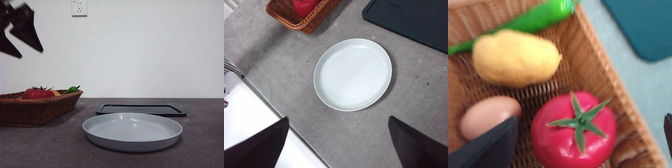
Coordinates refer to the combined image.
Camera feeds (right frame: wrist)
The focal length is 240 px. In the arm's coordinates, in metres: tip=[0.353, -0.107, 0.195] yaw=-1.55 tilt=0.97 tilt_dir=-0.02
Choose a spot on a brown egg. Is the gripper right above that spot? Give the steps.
Brown egg: at (487, 116)
Where the gripper would land: (587, 166)
Error right in the picture ≈ -0.099 m
Error up in the picture ≈ 0.050 m
Picture right, in the arm's axes = (cos(yaw), sin(yaw)) = (cos(-1.55), sin(-1.55)) = (0.021, -1.000)
Picture up, in the arm's axes = (-sin(yaw), cos(yaw)) = (1.000, 0.021)
Move = error right × picture right + error up × picture up = -0.099 × (0.021, -1.000) + 0.050 × (1.000, 0.021) = (0.048, 0.100) m
Goal = tip + move = (0.353, -0.107) + (0.048, 0.100) = (0.401, -0.007) m
Distance to move = √(0.048² + 0.100²) = 0.111 m
Lined up (within 0.02 m)? 0.111 ≥ 0.02, so no
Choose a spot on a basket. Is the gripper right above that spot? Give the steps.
Basket: at (593, 58)
Where the gripper would land: (587, 166)
Error right in the picture ≈ 0.006 m
Error up in the picture ≈ 0.118 m
Picture right, in the arm's axes = (cos(yaw), sin(yaw)) = (cos(-1.55), sin(-1.55)) = (0.021, -1.000)
Picture up, in the arm's axes = (-sin(yaw), cos(yaw)) = (1.000, 0.021)
Move = error right × picture right + error up × picture up = 0.006 × (0.021, -1.000) + 0.118 × (1.000, 0.021) = (0.118, -0.004) m
Goal = tip + move = (0.353, -0.107) + (0.118, -0.004) = (0.471, -0.111) m
Distance to move = √(0.118² + (-0.004)²) = 0.118 m
Lined up (within 0.02 m)? 0.118 ≥ 0.02, so no
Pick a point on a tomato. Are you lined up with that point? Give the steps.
Tomato: at (574, 133)
Where the gripper would land: (587, 166)
Error right in the picture ≈ -0.012 m
Error up in the picture ≈ 0.024 m
Picture right, in the arm's axes = (cos(yaw), sin(yaw)) = (cos(-1.55), sin(-1.55)) = (0.021, -1.000)
Picture up, in the arm's axes = (-sin(yaw), cos(yaw)) = (1.000, 0.021)
Move = error right × picture right + error up × picture up = -0.012 × (0.021, -1.000) + 0.024 × (1.000, 0.021) = (0.024, 0.013) m
Goal = tip + move = (0.353, -0.107) + (0.024, 0.013) = (0.377, -0.094) m
Distance to move = √(0.024² + 0.013²) = 0.027 m
Lined up (within 0.02 m)? 0.027 ≥ 0.02, so no
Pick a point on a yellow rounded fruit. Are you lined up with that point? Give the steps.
Yellow rounded fruit: at (514, 57)
Where the gripper would land: (587, 166)
Error right in the picture ≈ -0.078 m
Error up in the picture ≈ 0.107 m
Picture right, in the arm's axes = (cos(yaw), sin(yaw)) = (cos(-1.55), sin(-1.55)) = (0.021, -1.000)
Picture up, in the arm's axes = (-sin(yaw), cos(yaw)) = (1.000, 0.021)
Move = error right × picture right + error up × picture up = -0.078 × (0.021, -1.000) + 0.107 × (1.000, 0.021) = (0.105, 0.080) m
Goal = tip + move = (0.353, -0.107) + (0.105, 0.080) = (0.458, -0.027) m
Distance to move = √(0.105² + 0.080²) = 0.132 m
Lined up (within 0.02 m)? 0.132 ≥ 0.02, so no
